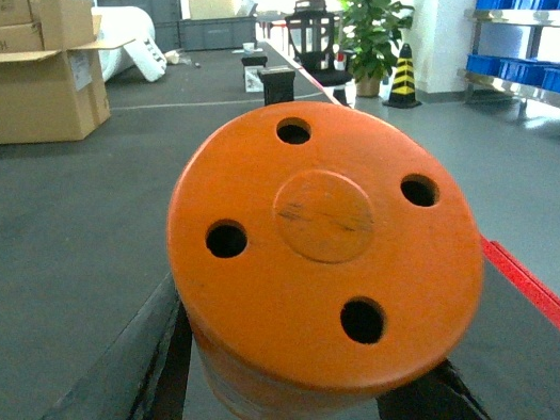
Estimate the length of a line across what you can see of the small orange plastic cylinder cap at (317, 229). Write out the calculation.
True size: about 4.8 cm
Endpoints: (275, 104), (373, 395)
Size in pixels = sqrt((373 - 275)^2 + (395 - 104)^2) = 307 px
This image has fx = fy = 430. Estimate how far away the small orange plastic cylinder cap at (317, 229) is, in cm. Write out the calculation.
Distance = focal length * true size / size in pixels = 430 * 4.8 / 307 = 6.7 cm
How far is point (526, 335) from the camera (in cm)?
45.2
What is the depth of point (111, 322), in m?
0.510
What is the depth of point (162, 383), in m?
0.068
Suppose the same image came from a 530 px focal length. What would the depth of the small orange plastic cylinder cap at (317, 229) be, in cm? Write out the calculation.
Distance = focal length * true size / size in pixels = 530 * 4.8 / 307 = 8.3 cm
